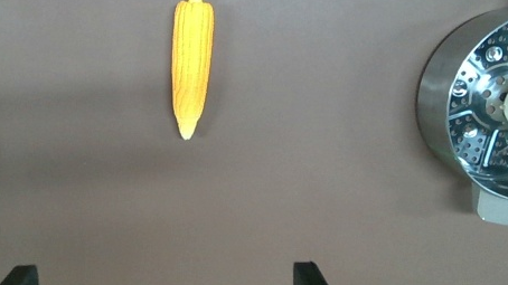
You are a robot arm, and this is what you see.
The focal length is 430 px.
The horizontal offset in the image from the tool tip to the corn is 0.4 inches right.
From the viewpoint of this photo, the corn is 21.5 inches away.
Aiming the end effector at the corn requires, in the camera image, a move up.
